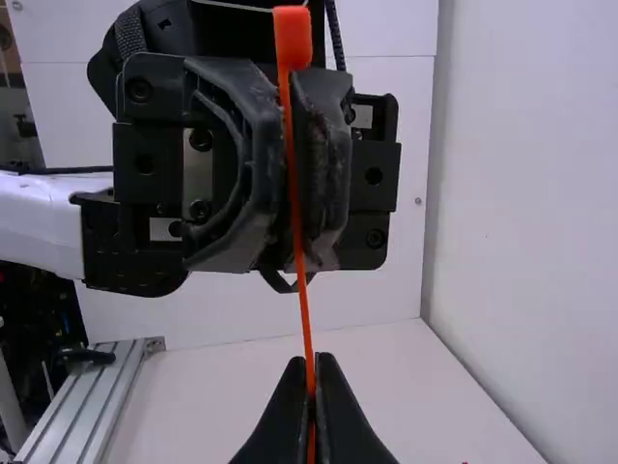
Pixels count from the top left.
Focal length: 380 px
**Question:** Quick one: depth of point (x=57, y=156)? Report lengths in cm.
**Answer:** It's 69.0 centimeters away.

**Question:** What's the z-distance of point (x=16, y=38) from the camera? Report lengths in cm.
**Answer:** Close to 62.2 centimeters.

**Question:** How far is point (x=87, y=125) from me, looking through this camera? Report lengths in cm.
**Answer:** Depth: 68.2 centimeters.

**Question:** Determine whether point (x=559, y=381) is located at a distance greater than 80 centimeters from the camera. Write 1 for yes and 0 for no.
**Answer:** 0

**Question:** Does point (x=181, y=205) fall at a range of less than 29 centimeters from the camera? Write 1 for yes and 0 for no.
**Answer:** 1

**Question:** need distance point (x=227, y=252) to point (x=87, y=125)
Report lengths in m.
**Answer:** Looks like 0.729 meters.

